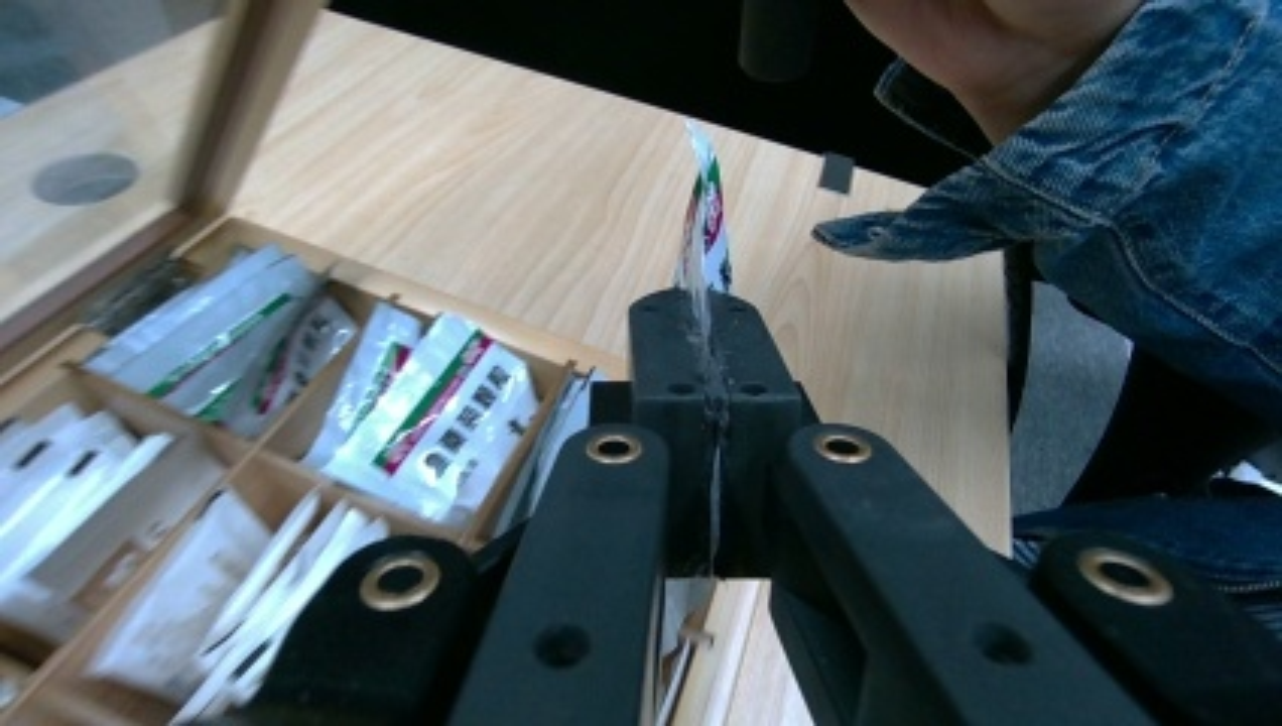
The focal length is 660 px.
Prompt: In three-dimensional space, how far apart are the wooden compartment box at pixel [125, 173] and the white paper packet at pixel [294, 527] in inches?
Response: 4.4 inches

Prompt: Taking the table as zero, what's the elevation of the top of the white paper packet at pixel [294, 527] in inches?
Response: 2.9 inches

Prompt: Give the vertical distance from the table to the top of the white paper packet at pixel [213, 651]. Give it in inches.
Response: 2.9 inches

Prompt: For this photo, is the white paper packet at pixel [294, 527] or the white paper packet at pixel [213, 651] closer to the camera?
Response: The white paper packet at pixel [213, 651]

